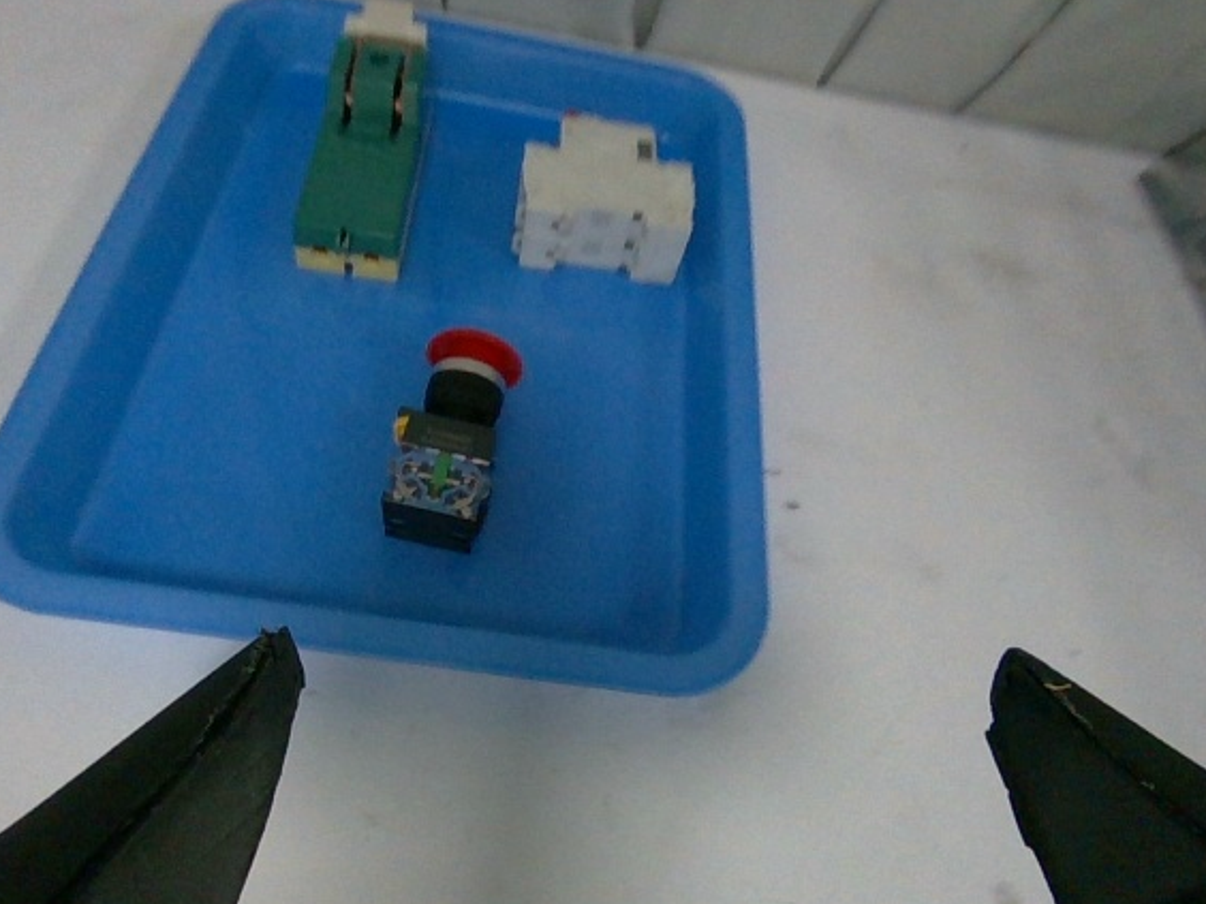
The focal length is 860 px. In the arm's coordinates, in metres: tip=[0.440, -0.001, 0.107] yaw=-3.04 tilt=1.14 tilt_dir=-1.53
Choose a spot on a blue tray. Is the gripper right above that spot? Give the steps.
Blue tray: at (131, 364)
Where the gripper would land: (479, 892)
Gap right in the picture ≈ -0.145 m
Gap up in the picture ≈ 0.174 m
Picture right, in the arm's axes = (cos(yaw), sin(yaw)) = (cos(-3.04), sin(-3.04)) = (-0.995, -0.101)
Picture up, in the arm's axes = (-sin(yaw), cos(yaw)) = (0.101, -0.995)
Move = gap right × picture right + gap up × picture up = -0.145 × (-0.995, -0.101) + 0.174 × (0.101, -0.995) = (0.162, -0.158) m
Target = tip + move = (0.440, -0.001) + (0.162, -0.158) = (0.602, -0.159) m
Length of the move = √(0.162² + (-0.158)²) = 0.226 m
Lined up (within 0.02 m)? 0.226 ≥ 0.02, so no
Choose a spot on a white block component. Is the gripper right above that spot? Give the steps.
White block component: at (604, 201)
Where the gripper would land: (479, 892)
Gap right in the picture ≈ 0.033 m
Gap up in the picture ≈ 0.263 m
Picture right, in the arm's axes = (cos(yaw), sin(yaw)) = (cos(-3.04), sin(-3.04)) = (-0.995, -0.101)
Picture up, in the arm's axes = (-sin(yaw), cos(yaw)) = (0.101, -0.995)
Move = gap right × picture right + gap up × picture up = 0.033 × (-0.995, -0.101) + 0.263 × (0.101, -0.995) = (-0.006, -0.265) m
Target = tip + move = (0.440, -0.001) + (-0.006, -0.265) = (0.434, -0.266) m
Length of the move = √((-0.006)² + (-0.265)²) = 0.265 m
Lined up (within 0.02 m)? 0.265 ≥ 0.02, so no
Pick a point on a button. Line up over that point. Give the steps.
Button: at (445, 447)
Where the gripper would land: (479, 892)
Gap right in the picture ≈ -0.024 m
Gap up in the picture ≈ 0.134 m
Picture right, in the arm's axes = (cos(yaw), sin(yaw)) = (cos(-3.04), sin(-3.04)) = (-0.995, -0.101)
Picture up, in the arm's axes = (-sin(yaw), cos(yaw)) = (0.101, -0.995)
Move = gap right × picture right + gap up × picture up = -0.024 × (-0.995, -0.101) + 0.134 × (0.101, -0.995) = (0.037, -0.131) m
Target = tip + move = (0.440, -0.001) + (0.037, -0.131) = (0.477, -0.132) m
Length of the move = √(0.037² + (-0.131)²) = 0.136 m
Lined up to begin with (within 0.02 m)? 0.136 ≥ 0.02, so no
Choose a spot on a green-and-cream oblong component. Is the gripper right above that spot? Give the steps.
Green-and-cream oblong component: at (366, 161)
Where the gripper would land: (479, 892)
Gap right in the picture ≈ -0.071 m
Gap up in the picture ≈ 0.280 m
Picture right, in the arm's axes = (cos(yaw), sin(yaw)) = (cos(-3.04), sin(-3.04)) = (-0.995, -0.101)
Picture up, in the arm's axes = (-sin(yaw), cos(yaw)) = (0.101, -0.995)
Move = gap right × picture right + gap up × picture up = -0.071 × (-0.995, -0.101) + 0.280 × (0.101, -0.995) = (0.099, -0.271) m
Target = tip + move = (0.440, -0.001) + (0.099, -0.271) = (0.539, -0.272) m
Length of the move = √(0.099² + (-0.271)²) = 0.289 m
Lined up (within 0.02 m)? 0.289 ≥ 0.02, so no
